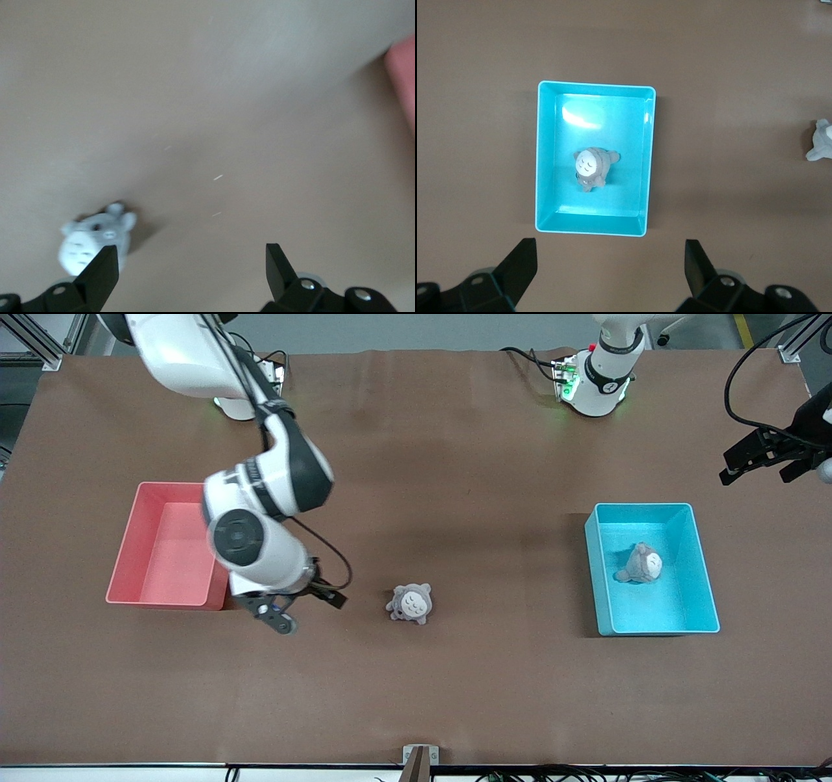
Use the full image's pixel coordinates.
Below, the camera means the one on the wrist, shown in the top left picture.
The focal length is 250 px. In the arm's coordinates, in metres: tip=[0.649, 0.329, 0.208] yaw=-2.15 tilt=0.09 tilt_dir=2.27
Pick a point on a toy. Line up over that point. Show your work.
Toy: at (90, 240)
Where the gripper would land: (203, 169)
Offset right in the image ≈ -0.155 m
Offset up in the image ≈ -0.087 m
Image right, in the arm's axes = (cos(yaw), sin(yaw)) = (cos(-2.15), sin(-2.15)) = (-0.547, -0.837)
Image up, in the arm's axes = (-sin(yaw), cos(yaw)) = (0.837, -0.547)
Move = offset right × image right + offset up × image up = -0.155 × (-0.547, -0.837) + (-0.087) × (0.837, -0.547) = (0.012, 0.177) m
New position = tip + move = (0.649, 0.329) + (0.012, 0.177) = (0.661, 0.506) m
Distance to move = √(0.012² + 0.177²) = 0.177 m
Lined up to begin with (within 0.02 m)? 0.177 ≥ 0.02, so no
